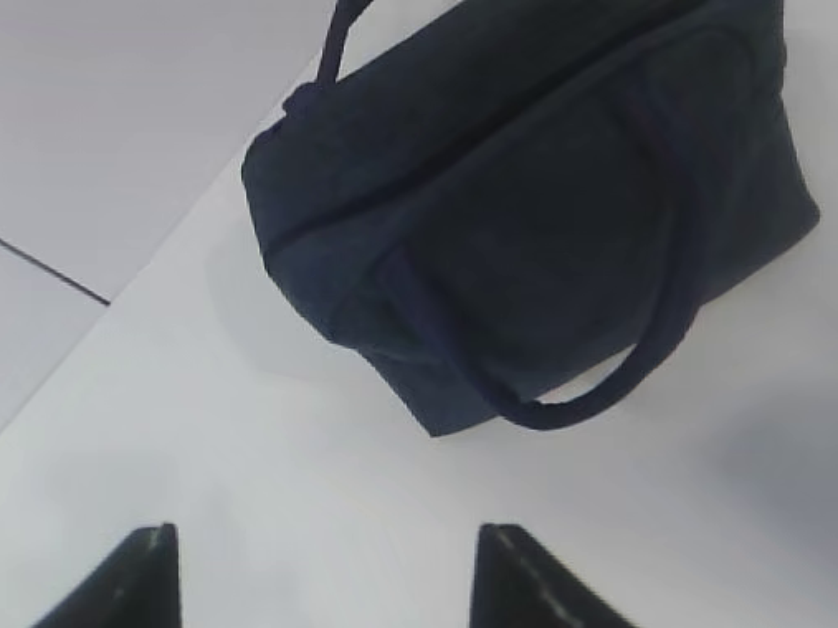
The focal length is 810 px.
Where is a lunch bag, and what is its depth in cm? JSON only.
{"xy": [524, 184], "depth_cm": 32.7}
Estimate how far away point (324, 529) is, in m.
0.494
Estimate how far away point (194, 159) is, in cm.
65.0
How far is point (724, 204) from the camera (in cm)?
33.7
